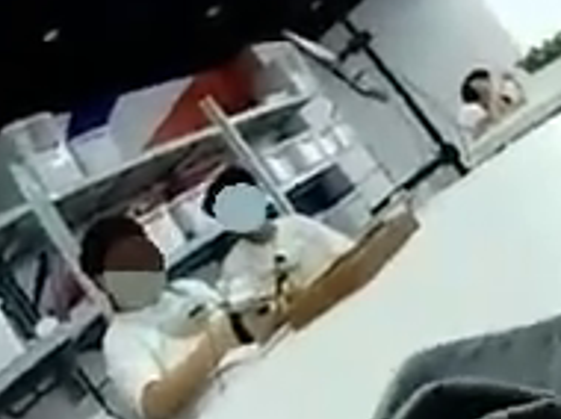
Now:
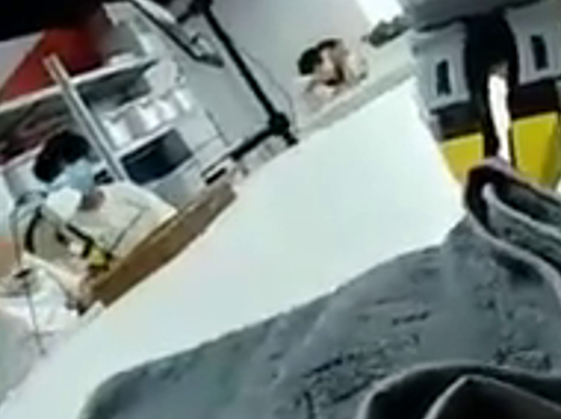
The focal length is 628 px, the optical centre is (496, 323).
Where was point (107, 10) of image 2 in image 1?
[257, 51]
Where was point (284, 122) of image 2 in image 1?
[455, 151]
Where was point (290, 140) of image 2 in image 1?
[462, 168]
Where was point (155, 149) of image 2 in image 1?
[317, 183]
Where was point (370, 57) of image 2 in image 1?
[526, 83]
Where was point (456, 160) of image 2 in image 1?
moved
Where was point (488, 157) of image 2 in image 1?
moved
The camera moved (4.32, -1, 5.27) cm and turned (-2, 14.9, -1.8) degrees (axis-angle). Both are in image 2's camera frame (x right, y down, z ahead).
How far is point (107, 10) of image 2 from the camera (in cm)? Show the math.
Match in image 1: (257, 51)
Lens distortion: too large to triangulate
Depth by eye ≈ 394.5 cm
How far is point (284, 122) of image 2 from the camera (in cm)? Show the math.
Match in image 1: (455, 151)
Lens distortion: too large to triangulate
Depth by eye ≈ 205.7 cm
